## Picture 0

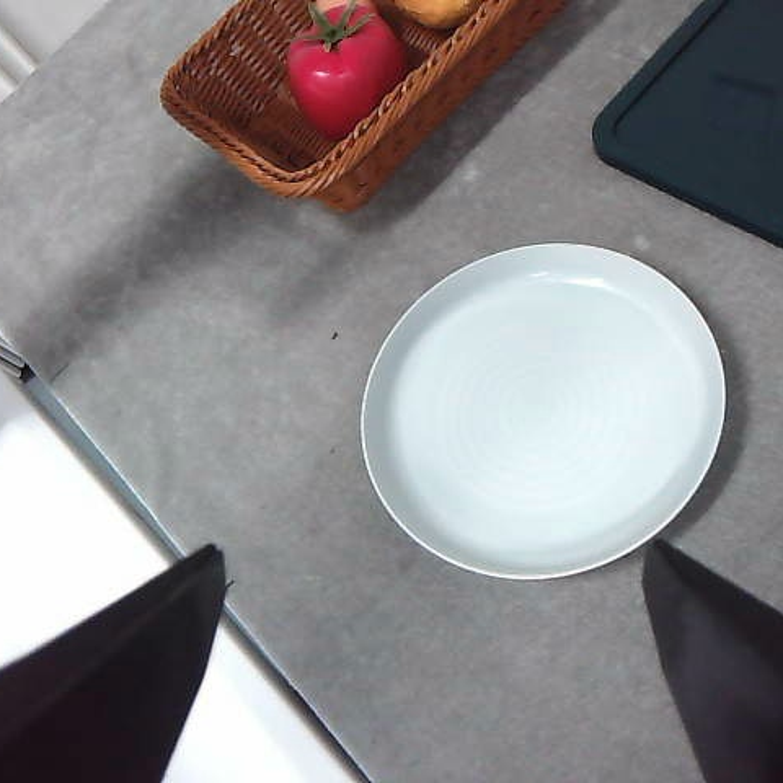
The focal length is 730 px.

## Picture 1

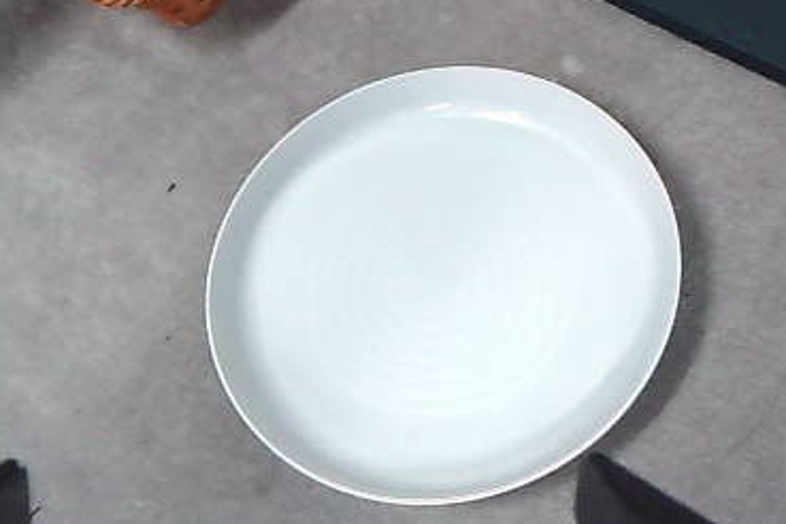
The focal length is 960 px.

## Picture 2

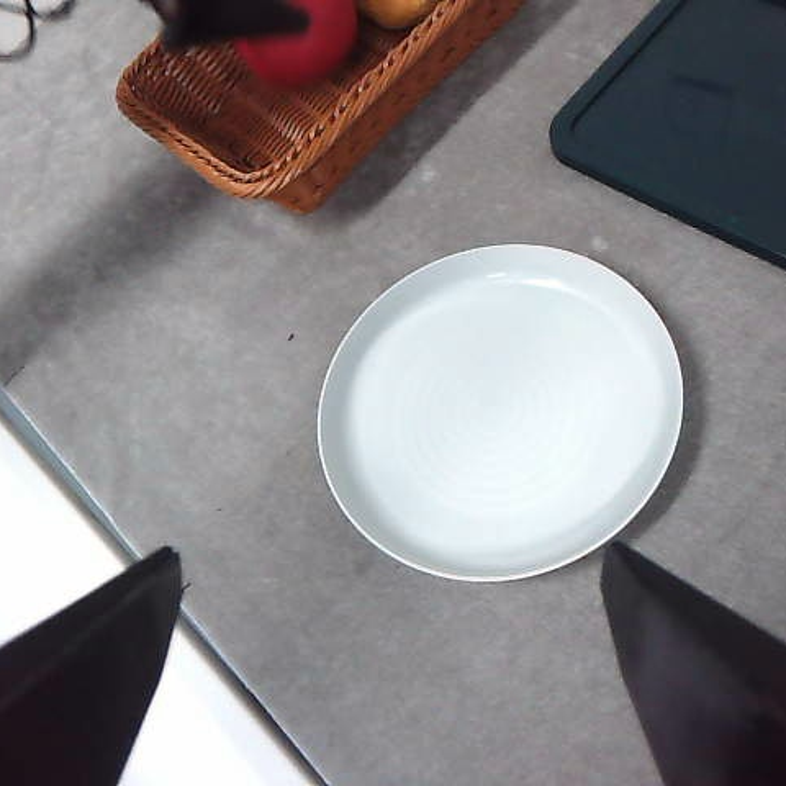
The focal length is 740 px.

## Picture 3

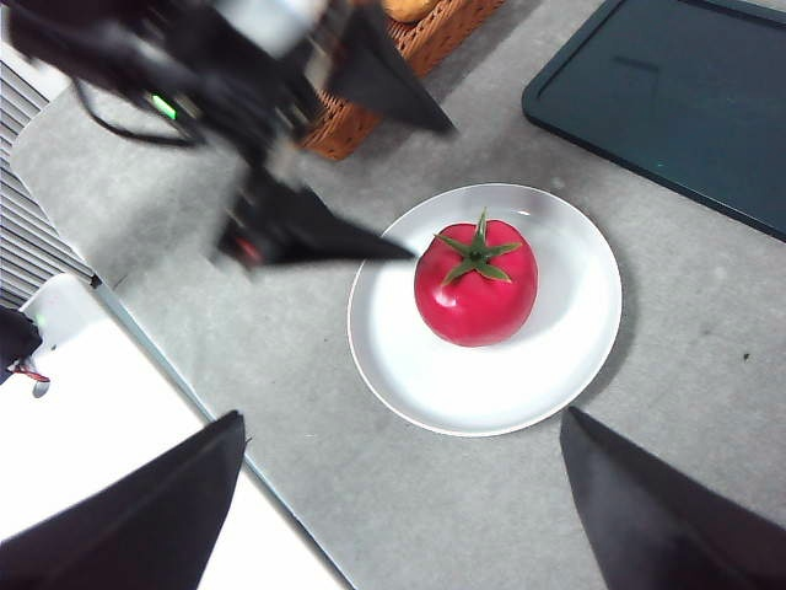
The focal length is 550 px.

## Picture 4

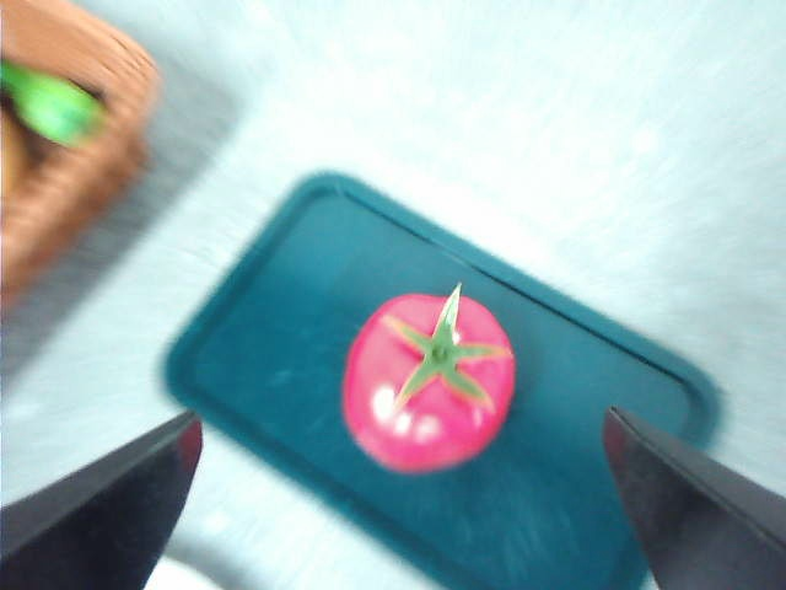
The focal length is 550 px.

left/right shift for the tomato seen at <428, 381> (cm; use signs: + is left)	-1.0
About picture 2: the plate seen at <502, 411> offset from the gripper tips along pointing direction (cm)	25.0
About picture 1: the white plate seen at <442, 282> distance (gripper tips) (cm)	26.8
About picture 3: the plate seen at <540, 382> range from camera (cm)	34.9
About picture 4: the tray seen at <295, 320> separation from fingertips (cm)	19.4
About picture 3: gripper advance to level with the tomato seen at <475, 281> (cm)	20.2
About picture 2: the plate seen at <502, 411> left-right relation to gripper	right
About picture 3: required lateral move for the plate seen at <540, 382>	right
